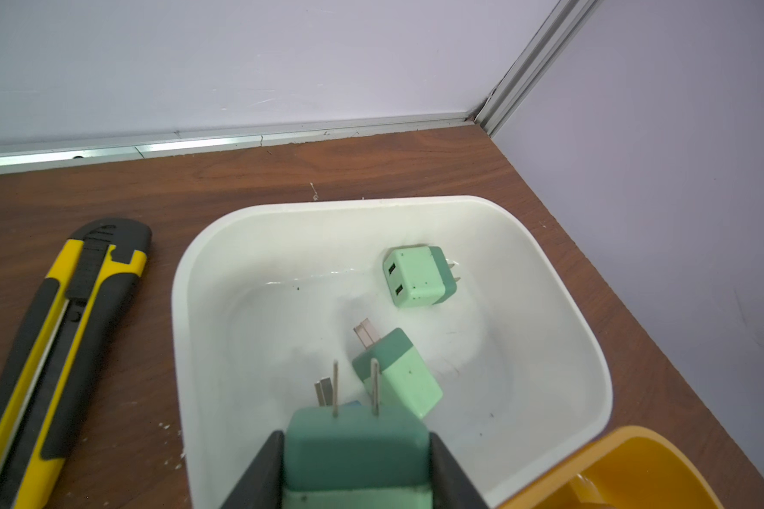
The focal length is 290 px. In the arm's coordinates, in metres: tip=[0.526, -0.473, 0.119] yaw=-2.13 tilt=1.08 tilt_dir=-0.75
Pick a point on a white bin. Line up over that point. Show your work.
White bin: at (205, 270)
Spot straight below the gripper: (351, 438)
Offset right in the picture ≈ -0.064 m
Offset up in the picture ≈ 0.070 m
Picture right, in the arm's axes = (cos(yaw), sin(yaw)) = (cos(-2.13), sin(-2.13)) = (-0.531, -0.848)
Picture up, in the arm's axes = (-sin(yaw), cos(yaw)) = (0.848, -0.531)
Move = offset right × picture right + offset up × picture up = -0.064 × (-0.531, -0.848) + 0.070 × (0.848, -0.531) = (0.093, 0.017) m
New position = tip + move = (0.526, -0.473) + (0.093, 0.017) = (0.619, -0.456) m
Distance to move = √(0.093² + 0.017²) = 0.095 m
Lined up before the move (within 0.02 m)? 0.095 ≥ 0.02, so no
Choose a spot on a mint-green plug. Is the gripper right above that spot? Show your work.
Mint-green plug: at (356, 459)
Spot straight below the gripper: (351, 438)
Offset right in the picture ≈ -0.007 m
Offset up in the picture ≈ -0.006 m
Picture right, in the arm's axes = (cos(yaw), sin(yaw)) = (cos(-2.13), sin(-2.13)) = (-0.531, -0.848)
Picture up, in the arm's axes = (-sin(yaw), cos(yaw)) = (0.848, -0.531)
Move = offset right × picture right + offset up × picture up = -0.007 × (-0.531, -0.848) + (-0.006) × (0.848, -0.531) = (-0.001, 0.009) m
New position = tip + move = (0.526, -0.473) + (-0.001, 0.009) = (0.525, -0.464) m
Distance to move = √((-0.001)² + 0.009²) = 0.009 m
Lined up (within 0.02 m)? 0.009 < 0.02, so yes
